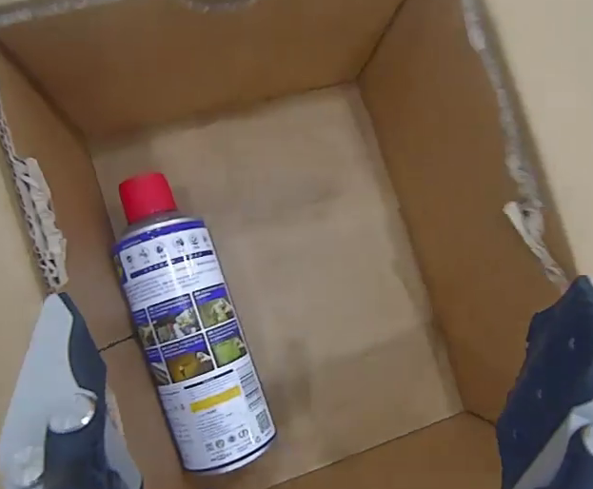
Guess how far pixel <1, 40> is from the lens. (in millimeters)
210 millimeters
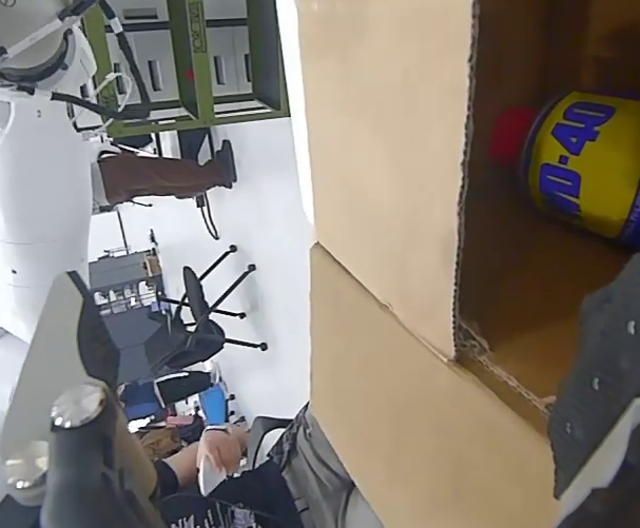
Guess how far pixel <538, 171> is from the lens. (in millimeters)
228 millimeters
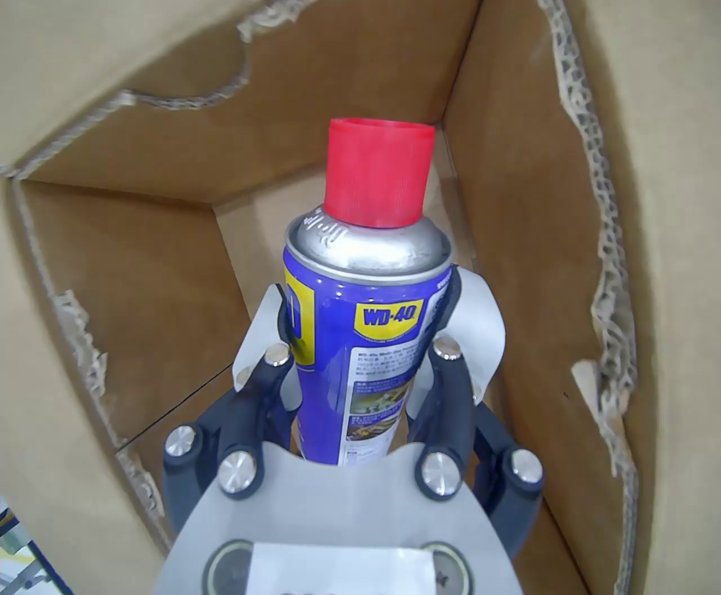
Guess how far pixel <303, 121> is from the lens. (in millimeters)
148 millimeters
